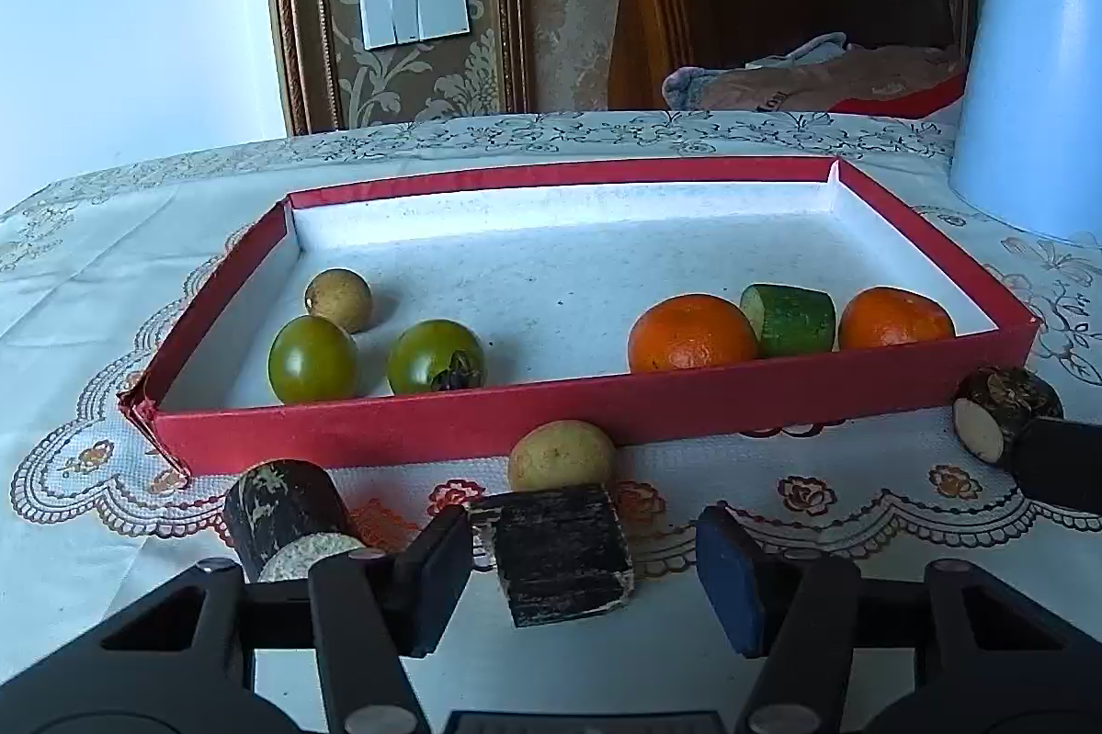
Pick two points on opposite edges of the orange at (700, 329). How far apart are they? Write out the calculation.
Physical span ≈ 4.0 cm
Edge pixels: (628, 337), (749, 325)
Span in the image = sqrt((749 - 628)^2 + (337 - 325)^2) = 122 px
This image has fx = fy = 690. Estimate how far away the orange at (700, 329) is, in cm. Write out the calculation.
Distance from the camera = focal length * physical span / span in the image = 690 * 4.0 / 122 = 22.6 cm
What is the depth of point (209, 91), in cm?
77.0
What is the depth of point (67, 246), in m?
0.414
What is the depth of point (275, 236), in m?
0.328
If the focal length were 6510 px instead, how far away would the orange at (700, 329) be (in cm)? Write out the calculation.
Distance from the camera = focal length * physical span / span in the image = 6510 * 4.0 / 122 = 213.4 cm
